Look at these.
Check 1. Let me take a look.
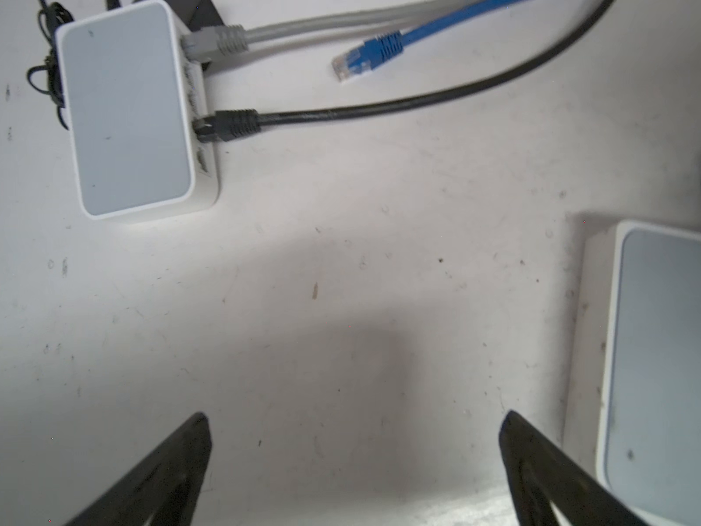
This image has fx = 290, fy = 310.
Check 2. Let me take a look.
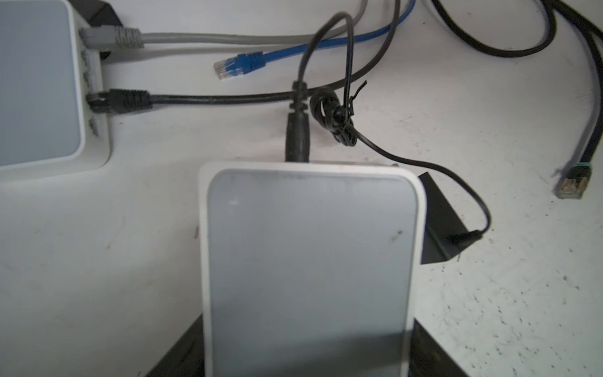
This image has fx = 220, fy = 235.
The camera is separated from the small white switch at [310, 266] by 0.067 m.
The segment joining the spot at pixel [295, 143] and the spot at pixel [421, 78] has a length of 0.218 m.
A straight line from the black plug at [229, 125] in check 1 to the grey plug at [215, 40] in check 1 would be 0.045 m long.
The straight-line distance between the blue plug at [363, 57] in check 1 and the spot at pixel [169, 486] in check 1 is 0.204 m.
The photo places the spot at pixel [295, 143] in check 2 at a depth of 0.072 m.
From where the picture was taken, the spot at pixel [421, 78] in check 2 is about 0.224 m away.
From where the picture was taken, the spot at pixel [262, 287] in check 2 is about 0.068 m away.
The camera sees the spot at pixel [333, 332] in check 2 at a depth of 0.070 m.
